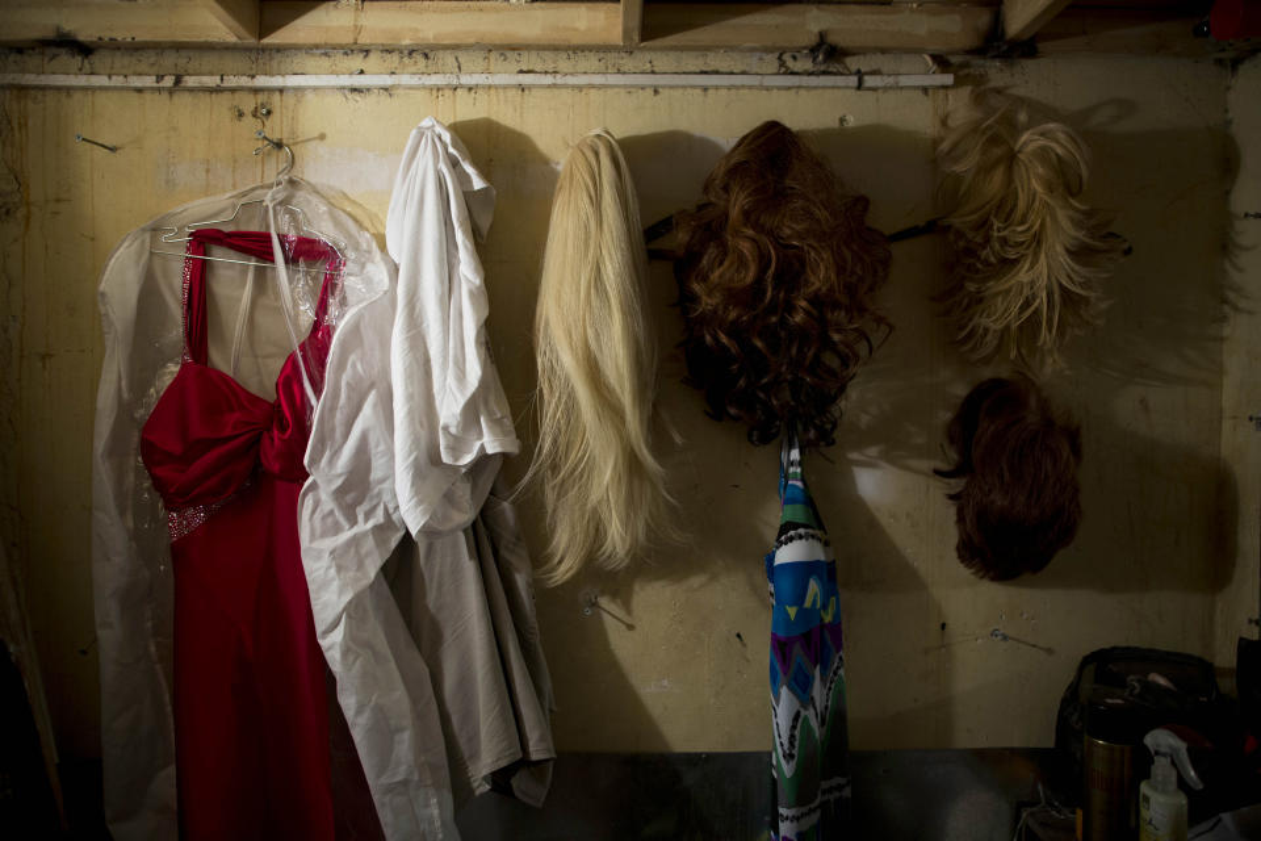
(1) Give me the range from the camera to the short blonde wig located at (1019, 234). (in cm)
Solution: About 139.6 cm.
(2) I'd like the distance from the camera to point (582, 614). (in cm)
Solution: About 156.5 cm.
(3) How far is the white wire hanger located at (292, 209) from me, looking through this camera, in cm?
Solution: About 150.1 cm.
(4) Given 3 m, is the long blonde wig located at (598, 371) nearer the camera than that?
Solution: Yes.
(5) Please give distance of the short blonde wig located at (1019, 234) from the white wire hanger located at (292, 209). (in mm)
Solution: About 1296 mm.
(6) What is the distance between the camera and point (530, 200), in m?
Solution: About 1.541 m.
